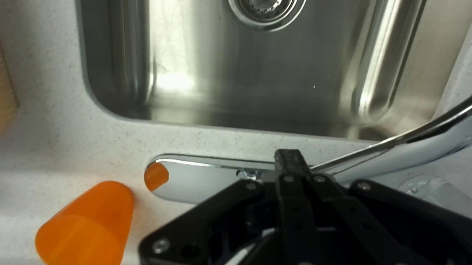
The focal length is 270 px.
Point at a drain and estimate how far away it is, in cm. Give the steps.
Position in the image: (266, 15)
Endpoints: (236, 15), (297, 15)
Apparent size = 297 - 236 = 61 px
Physical size: about 9.2 cm
Depth = focal length * physical size / apparent size = 270 * 9.2 / 61 = 40.7 cm
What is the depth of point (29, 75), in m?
0.270
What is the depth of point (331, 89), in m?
0.440
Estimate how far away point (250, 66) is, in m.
0.427
